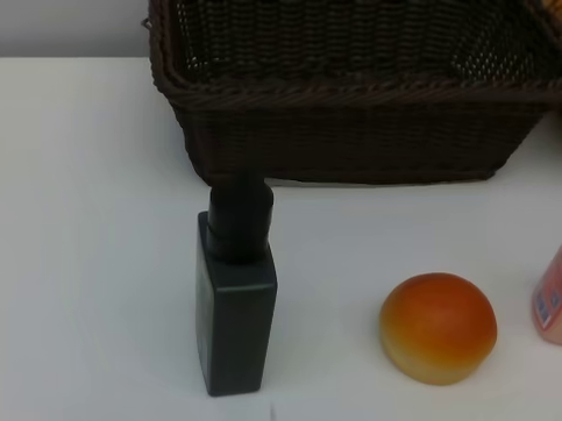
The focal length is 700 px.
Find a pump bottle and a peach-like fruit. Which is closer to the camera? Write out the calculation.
Pump bottle: pixel (236, 298), depth: about 34.2 cm
Peach-like fruit: pixel (439, 326), depth: about 41.0 cm
Comparison: 34.2 < 41.0
Closer to the camera: pump bottle
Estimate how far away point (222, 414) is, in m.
0.429
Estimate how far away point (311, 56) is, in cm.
66.5
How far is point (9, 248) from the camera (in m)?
0.515
